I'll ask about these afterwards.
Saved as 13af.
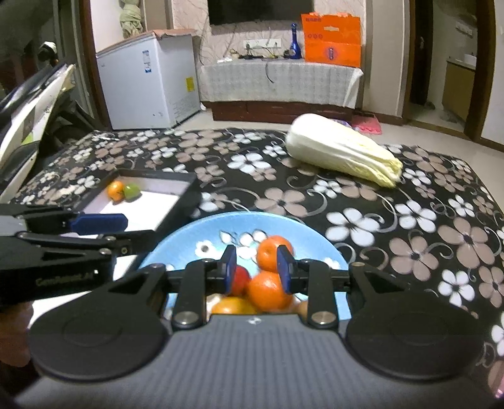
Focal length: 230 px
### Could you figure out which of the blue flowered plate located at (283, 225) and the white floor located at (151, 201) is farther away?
That's the white floor.

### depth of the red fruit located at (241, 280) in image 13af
Looks like 0.199 m.

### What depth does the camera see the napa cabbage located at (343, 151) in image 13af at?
Roughly 0.349 m.

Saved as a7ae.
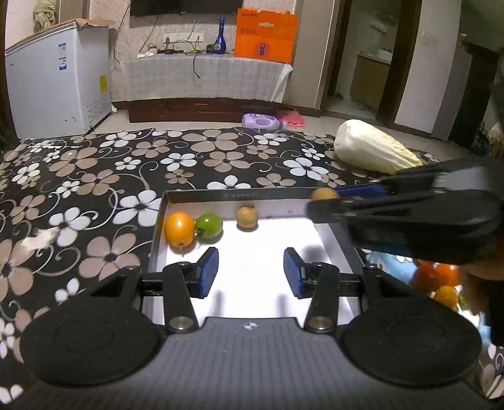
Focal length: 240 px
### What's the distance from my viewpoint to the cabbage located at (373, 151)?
Its depth is about 0.376 m.

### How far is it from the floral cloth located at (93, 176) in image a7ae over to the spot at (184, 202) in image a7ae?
Straight line: 0.191 m.

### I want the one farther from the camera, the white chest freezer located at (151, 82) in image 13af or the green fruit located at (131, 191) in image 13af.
The white chest freezer is the more distant one.

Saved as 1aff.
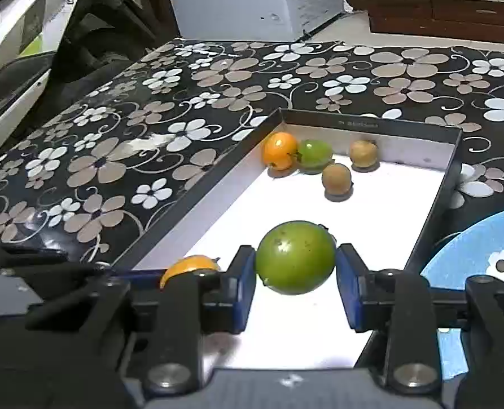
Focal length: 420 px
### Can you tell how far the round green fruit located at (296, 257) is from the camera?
0.142 m from the camera.

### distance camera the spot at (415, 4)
About 1.605 m.

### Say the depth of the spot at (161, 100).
The camera is 0.590 m from the spot at (161, 100).

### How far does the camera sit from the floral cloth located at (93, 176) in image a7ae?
It's about 0.310 m away.

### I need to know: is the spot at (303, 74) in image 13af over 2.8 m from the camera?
no

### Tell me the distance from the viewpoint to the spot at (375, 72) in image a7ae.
I'd say 2.494 m.

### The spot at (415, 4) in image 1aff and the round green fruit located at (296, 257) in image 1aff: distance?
The distance is about 1.856 m.

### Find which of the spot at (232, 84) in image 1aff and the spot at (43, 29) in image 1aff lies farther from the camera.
The farther one is the spot at (43, 29) in image 1aff.

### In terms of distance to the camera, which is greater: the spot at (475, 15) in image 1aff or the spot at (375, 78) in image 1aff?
I think the spot at (475, 15) in image 1aff.

